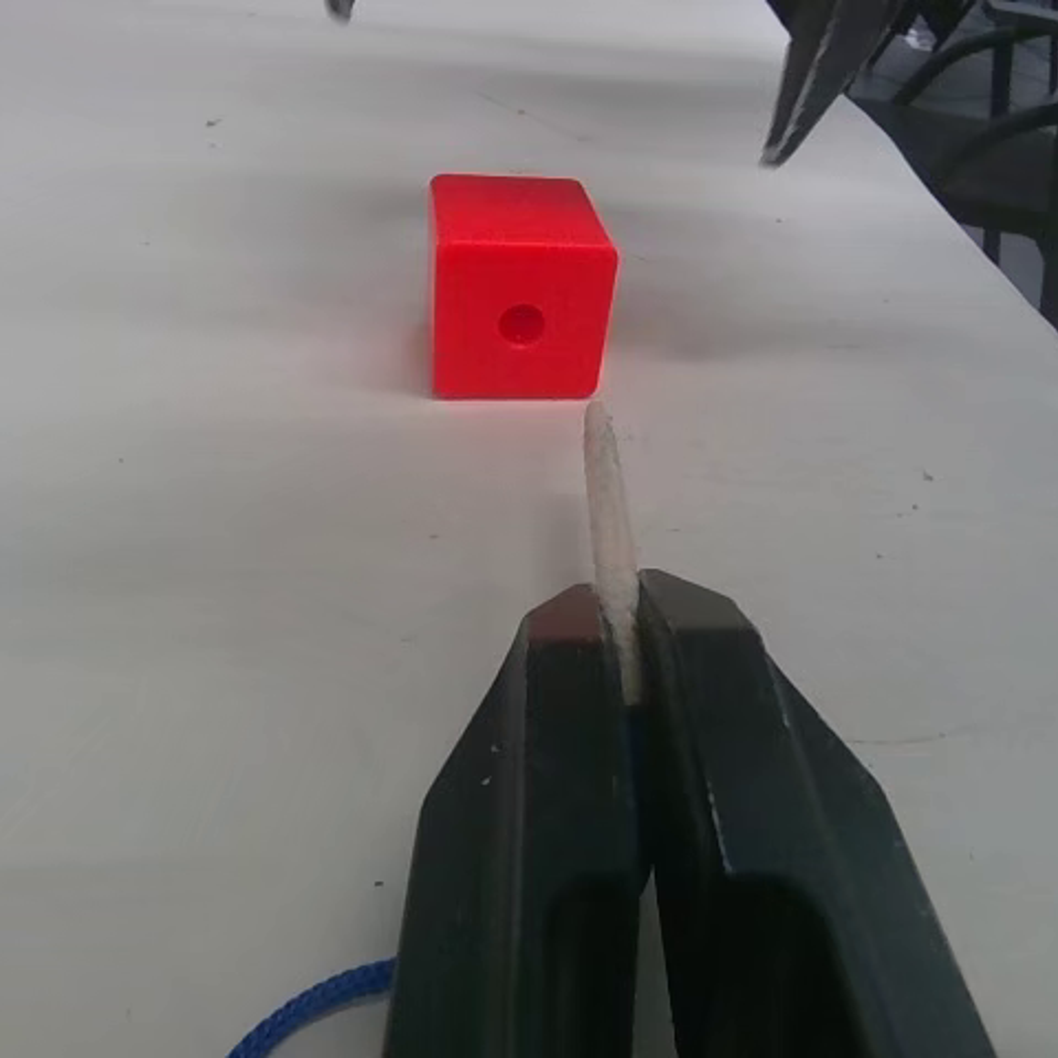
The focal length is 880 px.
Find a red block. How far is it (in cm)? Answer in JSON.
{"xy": [525, 254], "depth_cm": 13.1}
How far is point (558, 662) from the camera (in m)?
0.074
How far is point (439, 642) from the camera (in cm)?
10.8
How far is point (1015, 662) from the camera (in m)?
0.114
